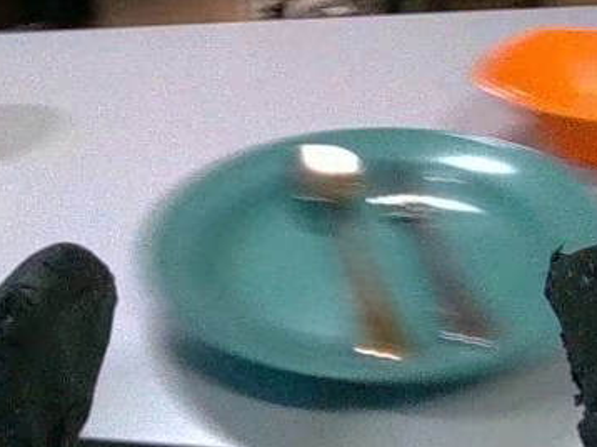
Camera distance of the spot at (456, 229), in inches?
Answer:
13.9
Camera distance of the spot at (242, 159), in inches?
Answer:
15.4
Camera distance of the spot at (39, 299), in inches?
Answer:
3.2
